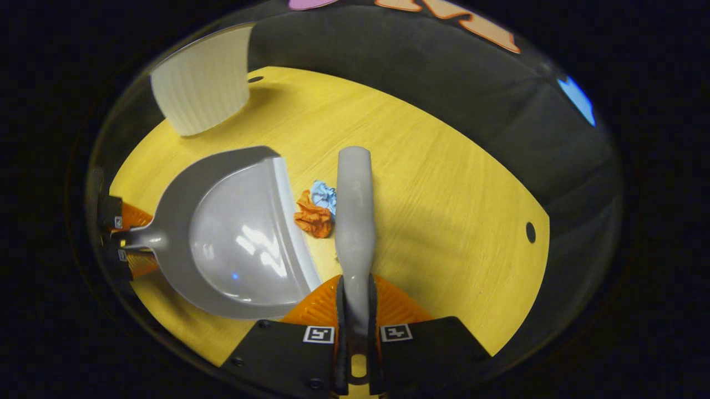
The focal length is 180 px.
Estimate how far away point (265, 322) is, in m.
0.065
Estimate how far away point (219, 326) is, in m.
0.141
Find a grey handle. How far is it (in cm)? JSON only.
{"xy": [356, 234], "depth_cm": 12.5}
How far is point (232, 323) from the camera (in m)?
0.147
